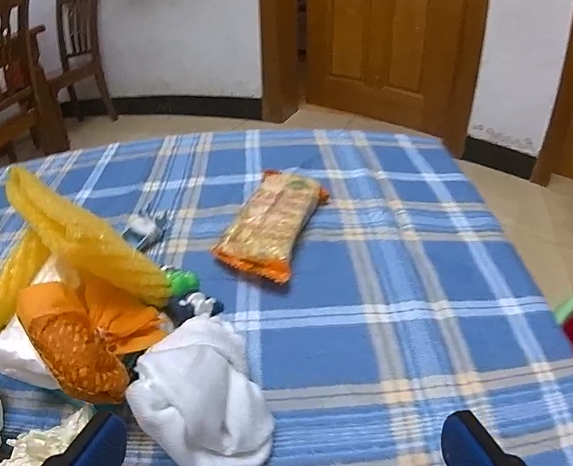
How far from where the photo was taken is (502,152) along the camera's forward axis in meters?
1.552

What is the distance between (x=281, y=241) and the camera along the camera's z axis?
0.714ft

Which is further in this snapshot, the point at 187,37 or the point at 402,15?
the point at 187,37

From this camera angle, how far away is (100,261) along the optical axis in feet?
0.453

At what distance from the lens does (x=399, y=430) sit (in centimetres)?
14.2

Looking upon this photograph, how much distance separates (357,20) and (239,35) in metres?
0.594

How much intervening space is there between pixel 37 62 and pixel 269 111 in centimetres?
115.8

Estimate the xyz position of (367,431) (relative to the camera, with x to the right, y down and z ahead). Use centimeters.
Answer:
(3.5, 8.2, 14.3)

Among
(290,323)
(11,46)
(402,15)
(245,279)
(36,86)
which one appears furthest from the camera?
(402,15)

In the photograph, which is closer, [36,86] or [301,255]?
[301,255]

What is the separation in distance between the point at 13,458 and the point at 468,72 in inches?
70.01

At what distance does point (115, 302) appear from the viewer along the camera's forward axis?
149 mm

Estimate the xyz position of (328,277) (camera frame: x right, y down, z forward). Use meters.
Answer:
(0.024, 0.025, 0.219)

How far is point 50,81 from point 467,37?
1958mm

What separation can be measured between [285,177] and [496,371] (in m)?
0.185

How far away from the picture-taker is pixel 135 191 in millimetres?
307

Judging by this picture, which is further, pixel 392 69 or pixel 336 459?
pixel 392 69

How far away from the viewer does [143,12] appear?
5.768 ft

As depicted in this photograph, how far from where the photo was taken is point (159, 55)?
190.6cm

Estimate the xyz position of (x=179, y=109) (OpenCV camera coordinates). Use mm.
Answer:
(-606, -729, 2084)

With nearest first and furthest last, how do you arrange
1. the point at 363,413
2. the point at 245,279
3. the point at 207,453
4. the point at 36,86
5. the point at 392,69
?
the point at 207,453 < the point at 363,413 < the point at 245,279 < the point at 36,86 < the point at 392,69

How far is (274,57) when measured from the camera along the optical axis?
68.14 inches

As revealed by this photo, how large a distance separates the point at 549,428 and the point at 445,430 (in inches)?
3.65
